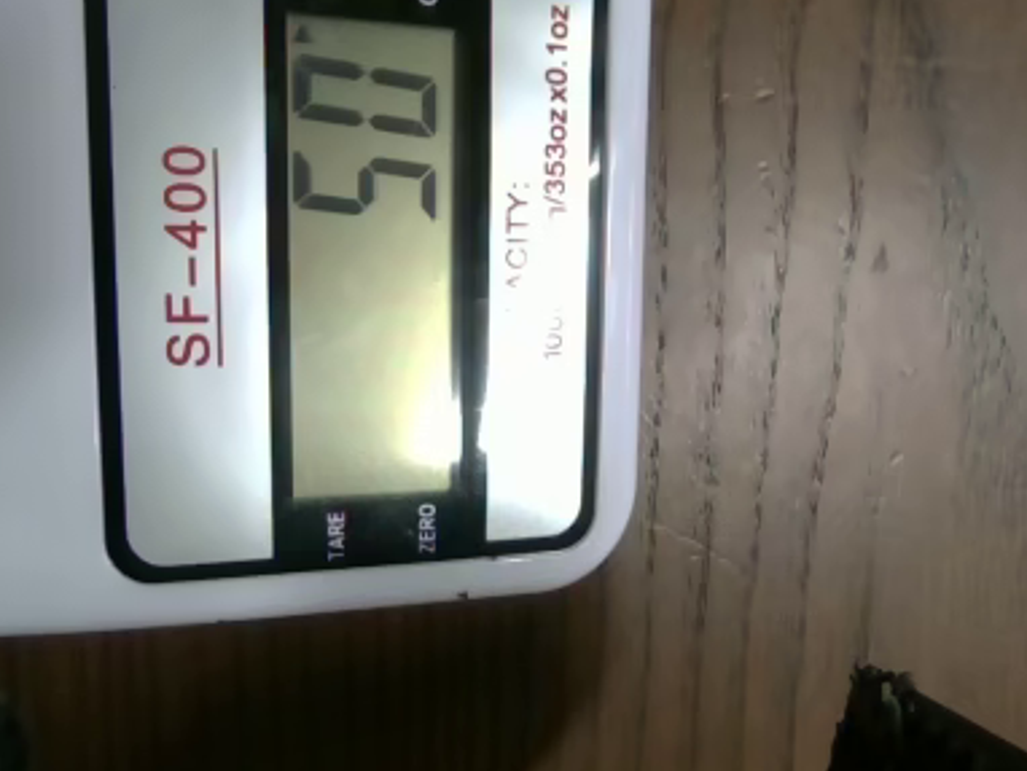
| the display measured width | 0.7 inches. |
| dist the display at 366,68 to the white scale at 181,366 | 1.5 inches. |
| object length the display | 2.0 inches. |
